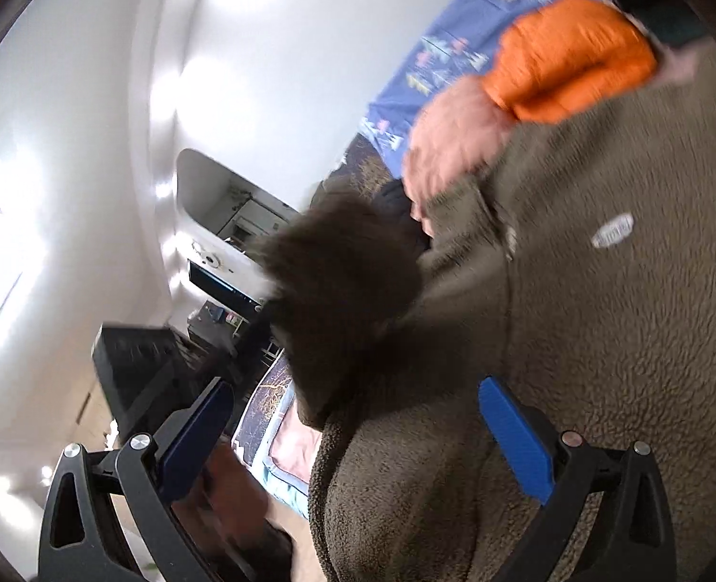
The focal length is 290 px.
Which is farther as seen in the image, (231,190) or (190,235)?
(231,190)

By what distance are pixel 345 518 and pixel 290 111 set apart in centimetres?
188.5

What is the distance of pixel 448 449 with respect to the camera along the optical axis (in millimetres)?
195

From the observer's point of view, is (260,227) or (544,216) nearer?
(544,216)

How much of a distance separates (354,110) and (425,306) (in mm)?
1426

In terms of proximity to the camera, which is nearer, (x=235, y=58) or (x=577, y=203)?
(x=577, y=203)

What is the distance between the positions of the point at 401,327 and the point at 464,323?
124mm

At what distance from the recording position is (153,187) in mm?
2154

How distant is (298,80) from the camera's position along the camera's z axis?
133.3 centimetres

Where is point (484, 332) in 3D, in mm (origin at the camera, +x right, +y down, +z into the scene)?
(112, 36, 242)

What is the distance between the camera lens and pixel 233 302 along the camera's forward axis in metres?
4.27

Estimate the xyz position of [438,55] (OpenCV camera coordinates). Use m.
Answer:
(0.326, -0.962, 0.878)

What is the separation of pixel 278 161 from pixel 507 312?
6.540 feet

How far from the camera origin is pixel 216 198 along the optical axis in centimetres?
358.4

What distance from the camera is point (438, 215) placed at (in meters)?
0.37

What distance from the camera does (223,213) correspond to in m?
3.73

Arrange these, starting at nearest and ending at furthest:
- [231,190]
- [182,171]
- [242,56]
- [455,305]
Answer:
[455,305] → [242,56] → [182,171] → [231,190]

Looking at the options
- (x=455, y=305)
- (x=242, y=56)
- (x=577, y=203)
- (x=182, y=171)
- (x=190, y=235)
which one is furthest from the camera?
(x=190, y=235)

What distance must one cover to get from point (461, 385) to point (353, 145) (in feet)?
4.77

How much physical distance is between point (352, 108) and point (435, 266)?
1.39m

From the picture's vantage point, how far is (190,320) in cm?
411.9

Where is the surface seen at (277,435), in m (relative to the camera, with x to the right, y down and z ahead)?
(-0.204, 0.363, 0.659)

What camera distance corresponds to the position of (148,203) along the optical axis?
2315mm
